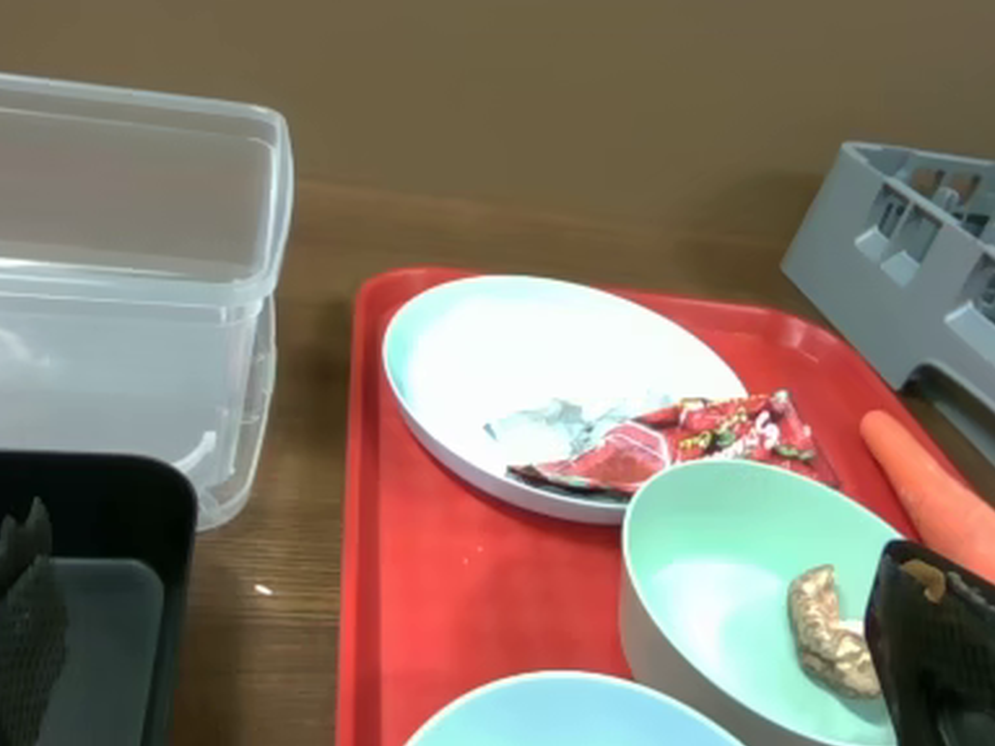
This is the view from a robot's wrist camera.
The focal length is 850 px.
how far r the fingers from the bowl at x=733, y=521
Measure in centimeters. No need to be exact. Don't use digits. twenty-seven centimetres
